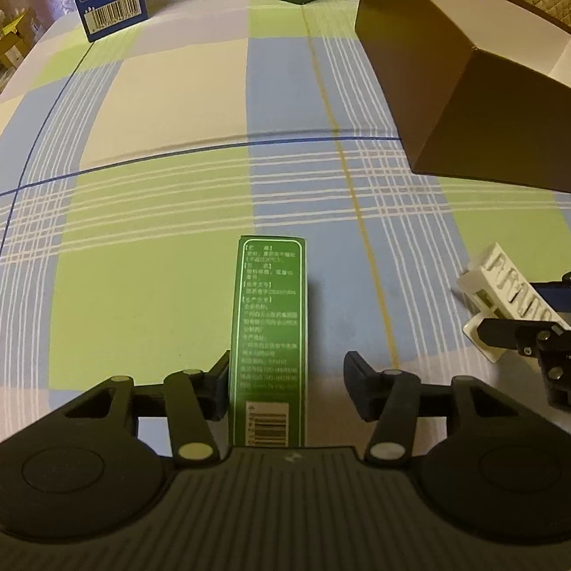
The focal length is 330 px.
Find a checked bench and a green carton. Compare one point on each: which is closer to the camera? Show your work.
Checked bench: pixel (147, 197), depth ≈ 21.0 cm
Green carton: pixel (269, 342), depth ≈ 12.4 cm
Comparison: 12.4 < 21.0
Answer: green carton
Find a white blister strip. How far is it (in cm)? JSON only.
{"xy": [516, 298], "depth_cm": 15.7}
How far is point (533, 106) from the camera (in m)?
0.149
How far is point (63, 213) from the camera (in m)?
0.201
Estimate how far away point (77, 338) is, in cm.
17.2
